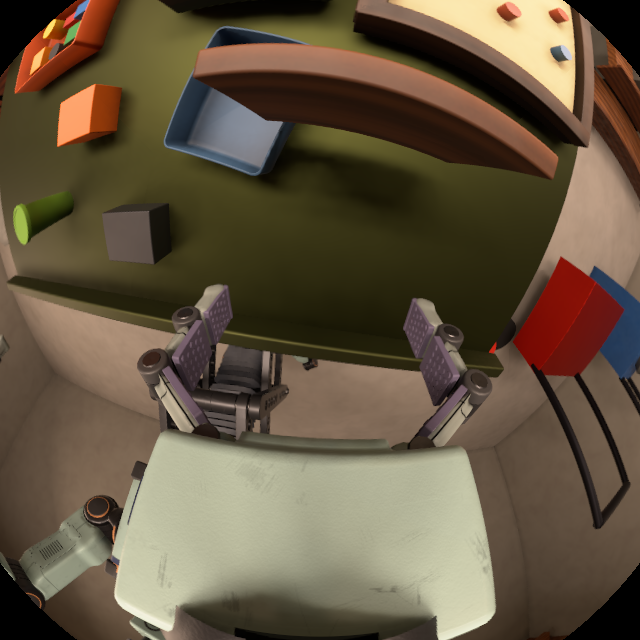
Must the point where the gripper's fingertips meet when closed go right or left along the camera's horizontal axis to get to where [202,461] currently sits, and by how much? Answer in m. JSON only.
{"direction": "left", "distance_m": 0.025}

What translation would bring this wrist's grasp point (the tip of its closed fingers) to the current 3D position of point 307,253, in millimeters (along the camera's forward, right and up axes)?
(181, -17, 82)

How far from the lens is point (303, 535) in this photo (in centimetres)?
3.2

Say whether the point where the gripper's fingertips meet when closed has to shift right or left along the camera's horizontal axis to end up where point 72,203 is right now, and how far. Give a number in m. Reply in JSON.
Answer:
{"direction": "left", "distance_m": 0.456}

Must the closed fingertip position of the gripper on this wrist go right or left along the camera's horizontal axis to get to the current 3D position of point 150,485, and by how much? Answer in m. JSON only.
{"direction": "left", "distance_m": 0.036}

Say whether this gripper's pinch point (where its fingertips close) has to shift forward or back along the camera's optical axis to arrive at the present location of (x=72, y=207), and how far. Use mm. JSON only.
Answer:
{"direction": "forward", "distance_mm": 103}

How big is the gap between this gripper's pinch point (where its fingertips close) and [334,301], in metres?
0.228

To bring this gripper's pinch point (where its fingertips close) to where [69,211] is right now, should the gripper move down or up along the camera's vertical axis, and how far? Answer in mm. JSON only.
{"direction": "up", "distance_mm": 192}

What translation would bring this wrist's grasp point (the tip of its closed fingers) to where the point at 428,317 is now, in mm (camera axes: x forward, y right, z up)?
(-23, 57, -7)

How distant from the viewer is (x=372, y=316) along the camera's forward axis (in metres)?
0.380

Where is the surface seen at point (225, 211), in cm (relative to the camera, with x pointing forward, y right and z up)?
(28.4, -12.6, 14.5)

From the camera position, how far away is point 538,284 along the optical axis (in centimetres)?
110.3

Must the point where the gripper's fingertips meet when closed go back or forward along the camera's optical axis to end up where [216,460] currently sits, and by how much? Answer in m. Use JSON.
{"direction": "back", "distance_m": 0.098}

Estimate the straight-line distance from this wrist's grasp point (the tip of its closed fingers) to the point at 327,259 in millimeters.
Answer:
200

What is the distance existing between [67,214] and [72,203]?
0.074 ft

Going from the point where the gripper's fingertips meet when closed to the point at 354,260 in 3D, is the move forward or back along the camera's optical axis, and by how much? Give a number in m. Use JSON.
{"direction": "forward", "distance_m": 0.185}

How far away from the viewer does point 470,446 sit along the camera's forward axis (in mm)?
2491

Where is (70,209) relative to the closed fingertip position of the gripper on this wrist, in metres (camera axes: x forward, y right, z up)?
(0.100, -0.460, 0.196)
